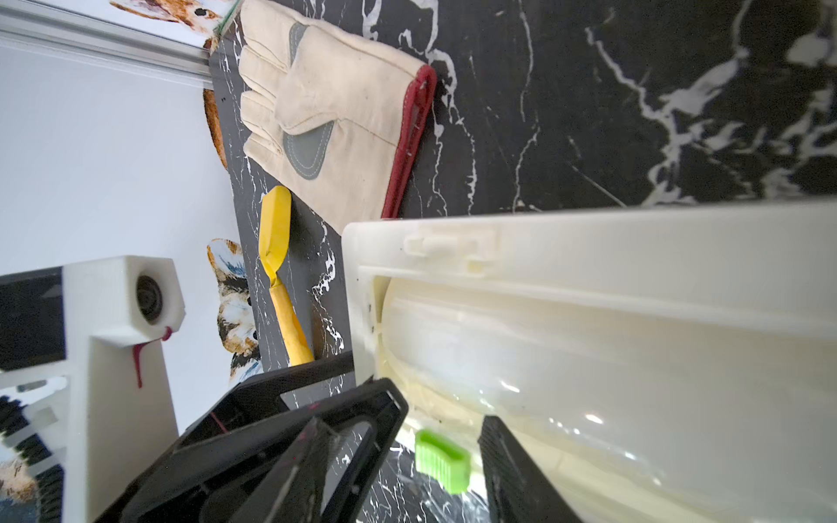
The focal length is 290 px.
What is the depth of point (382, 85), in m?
0.18
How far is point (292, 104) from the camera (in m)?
0.25
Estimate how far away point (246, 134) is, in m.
0.36
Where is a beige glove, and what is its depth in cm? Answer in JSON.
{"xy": [335, 113], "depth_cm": 22.3}
